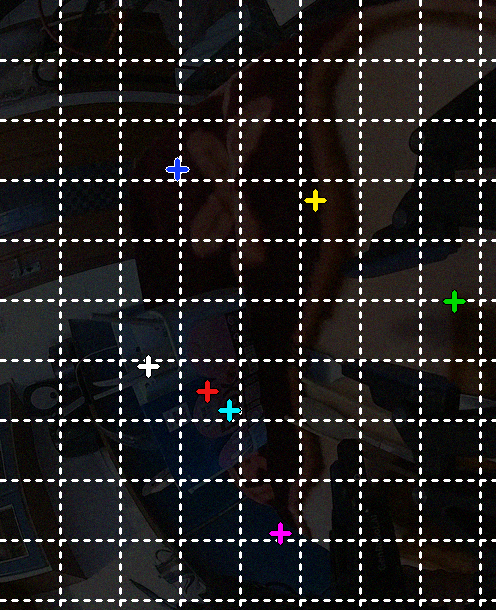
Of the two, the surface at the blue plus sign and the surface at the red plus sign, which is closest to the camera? The closer one is the surface at the red plus sign.
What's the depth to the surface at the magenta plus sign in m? Roughly 0.560 m.
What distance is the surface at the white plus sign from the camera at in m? The surface at the white plus sign sits about 0.249 m away.
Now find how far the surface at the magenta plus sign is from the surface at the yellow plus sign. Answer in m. Close to 0.810 m.
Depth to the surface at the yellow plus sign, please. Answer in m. It's roughly 0.159 m from the lens.
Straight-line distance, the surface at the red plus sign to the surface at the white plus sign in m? 0.071 m
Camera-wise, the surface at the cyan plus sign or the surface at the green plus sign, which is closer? The surface at the green plus sign is in front.
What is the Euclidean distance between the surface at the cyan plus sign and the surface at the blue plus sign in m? Best guess: 0.268 m.
